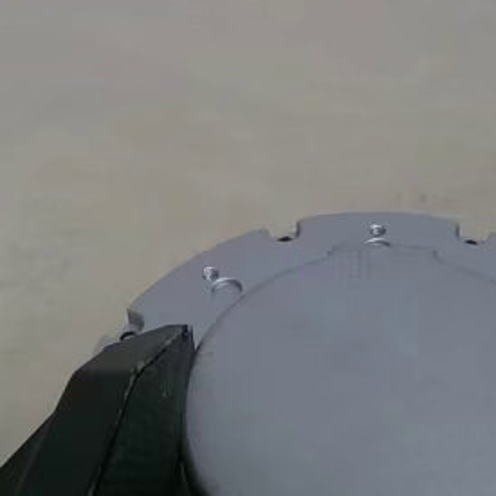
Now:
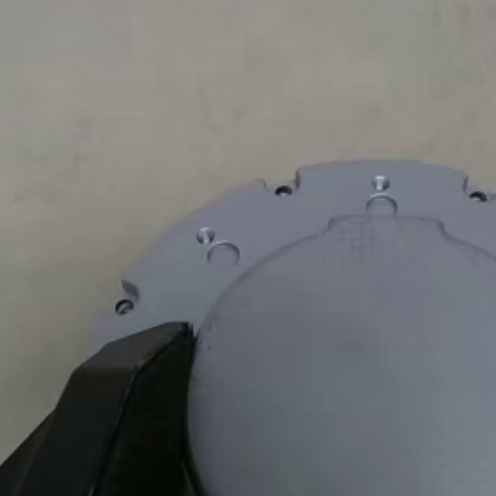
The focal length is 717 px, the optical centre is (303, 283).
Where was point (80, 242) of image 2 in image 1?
[62, 325]
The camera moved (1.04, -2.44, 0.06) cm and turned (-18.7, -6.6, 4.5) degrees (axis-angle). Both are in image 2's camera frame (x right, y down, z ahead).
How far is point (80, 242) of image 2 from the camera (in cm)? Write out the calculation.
In image 1: (62, 325)
Lens distortion: small
Corrected for the turn = (62, 325) rotated by (18.7, 6.6, -4.5) degrees = (140, 105)
Disparity in y = 105 - 242 = -137 px
Pixels from centre = 105 - 283 = -178 px
Depth = (focal length · move down - pixels from centre · move ahead) / disparity = (717 · (-2.44) - (-178) · 0.06) / (-137) = (-1749.48 - (-10.68)) / (-137) = -1738.8 / (-137) = 12.7 cm
